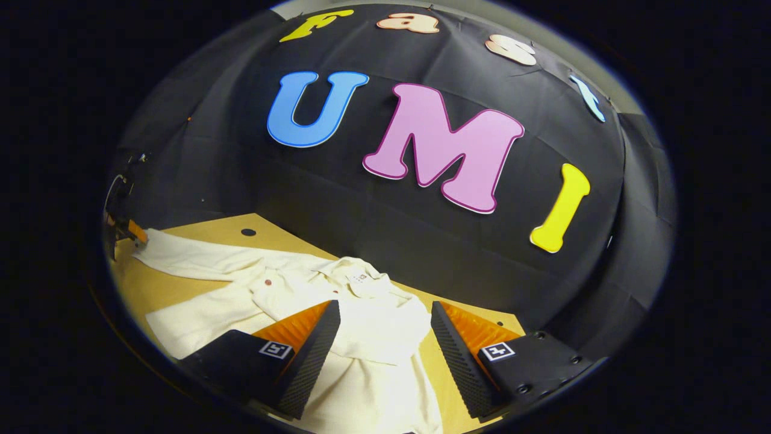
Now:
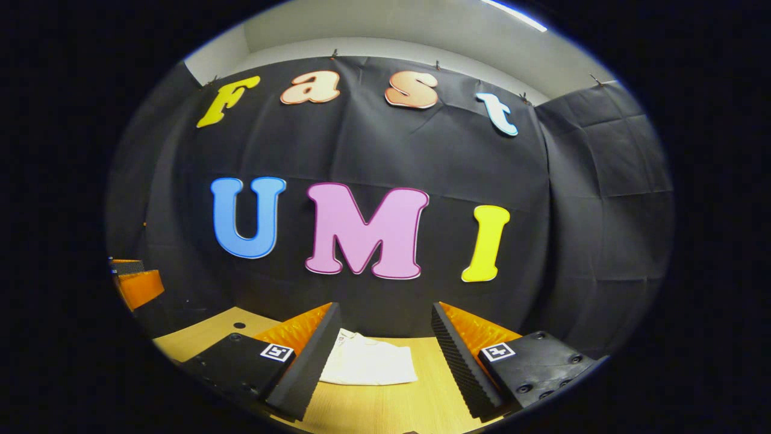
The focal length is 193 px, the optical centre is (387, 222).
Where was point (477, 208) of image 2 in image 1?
[565, 165]
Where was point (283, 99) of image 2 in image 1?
[379, 24]
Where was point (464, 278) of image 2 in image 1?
[532, 238]
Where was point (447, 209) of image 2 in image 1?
[536, 153]
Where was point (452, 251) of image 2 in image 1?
[532, 199]
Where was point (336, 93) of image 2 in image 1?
[436, 30]
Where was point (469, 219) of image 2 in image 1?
[556, 173]
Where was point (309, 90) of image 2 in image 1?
[407, 23]
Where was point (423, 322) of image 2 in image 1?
[468, 279]
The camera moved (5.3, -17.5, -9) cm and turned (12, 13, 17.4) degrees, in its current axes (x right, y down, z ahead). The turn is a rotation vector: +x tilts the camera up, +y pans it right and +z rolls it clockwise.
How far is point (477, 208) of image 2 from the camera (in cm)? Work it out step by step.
In image 1: (565, 165)
Lens distortion: too large to triangulate
Depth by eye ≈ 58.0 cm
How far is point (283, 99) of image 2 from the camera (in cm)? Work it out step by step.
In image 1: (379, 24)
Lens distortion: too large to triangulate
Depth by eye ≈ 52.2 cm
